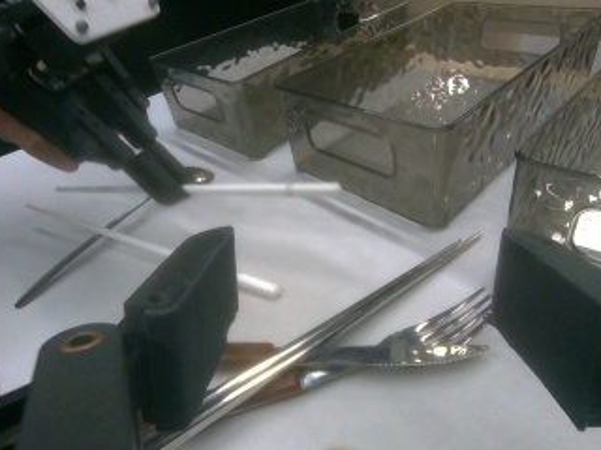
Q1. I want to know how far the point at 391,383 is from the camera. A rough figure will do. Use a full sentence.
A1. The point at 391,383 lies at roughly 0.20 m from the camera.

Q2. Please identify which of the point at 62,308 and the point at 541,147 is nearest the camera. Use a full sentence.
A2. Comparing the point at 62,308 with the point at 541,147, the nearer to the camera is the point at 541,147.

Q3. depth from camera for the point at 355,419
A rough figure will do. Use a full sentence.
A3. The camera is separated from the point at 355,419 by 0.19 m.

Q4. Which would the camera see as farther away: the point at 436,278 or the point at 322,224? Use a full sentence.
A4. In this photo, of the point at 436,278 and the point at 322,224, the more distant one is the point at 322,224.

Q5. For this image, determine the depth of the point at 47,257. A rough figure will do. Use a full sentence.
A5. The distance from the camera to the point at 47,257 comes out to 0.33 m.

